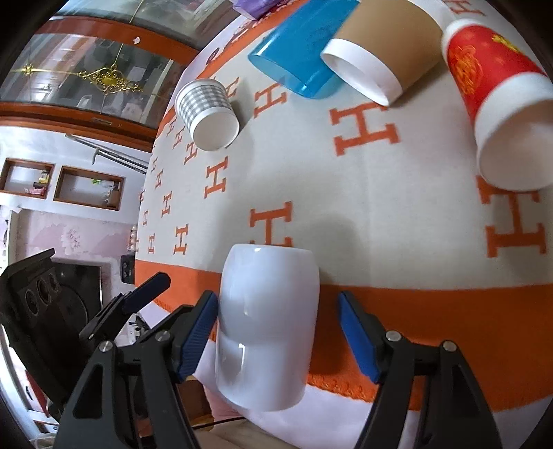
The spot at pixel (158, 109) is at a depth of 107.4 cm.
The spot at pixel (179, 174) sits 32.0 cm from the camera.
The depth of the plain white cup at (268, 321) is 8.9 cm.
